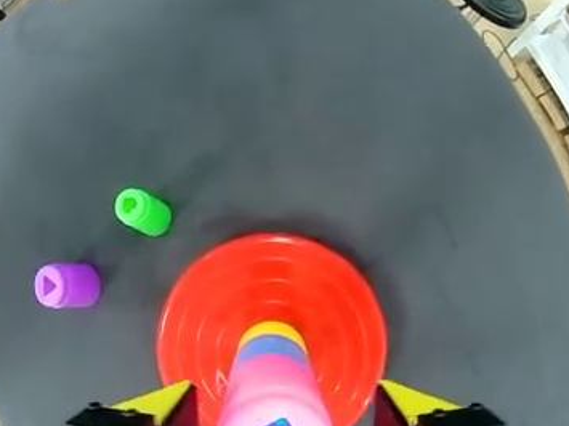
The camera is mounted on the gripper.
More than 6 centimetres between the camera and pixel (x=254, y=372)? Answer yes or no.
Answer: yes
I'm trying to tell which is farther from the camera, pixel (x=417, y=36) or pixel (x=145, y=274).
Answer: pixel (x=417, y=36)
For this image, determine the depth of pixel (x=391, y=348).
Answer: 24.2 centimetres
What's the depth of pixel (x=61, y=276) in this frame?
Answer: 19.7 centimetres
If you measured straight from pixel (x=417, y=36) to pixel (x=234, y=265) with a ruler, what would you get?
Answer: 29.5 centimetres
